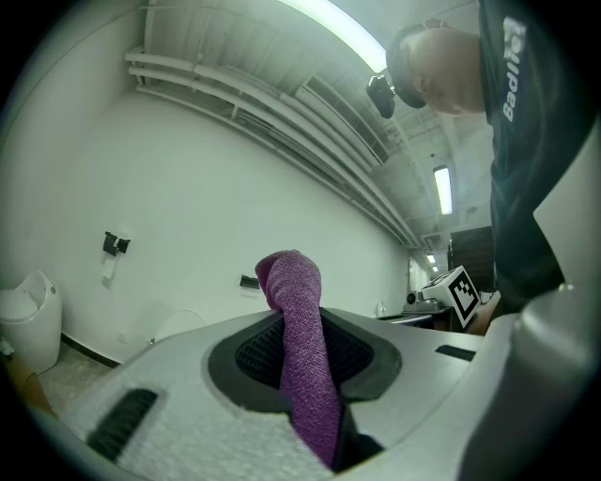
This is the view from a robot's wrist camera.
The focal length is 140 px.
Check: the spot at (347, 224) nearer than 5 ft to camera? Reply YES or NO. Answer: NO
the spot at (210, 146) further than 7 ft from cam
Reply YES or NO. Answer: NO
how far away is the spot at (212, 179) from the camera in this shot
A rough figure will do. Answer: About 4 ft from the camera.
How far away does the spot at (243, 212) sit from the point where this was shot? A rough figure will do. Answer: Maybe 4 ft.
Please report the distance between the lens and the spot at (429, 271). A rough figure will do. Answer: Close to 15 ft.
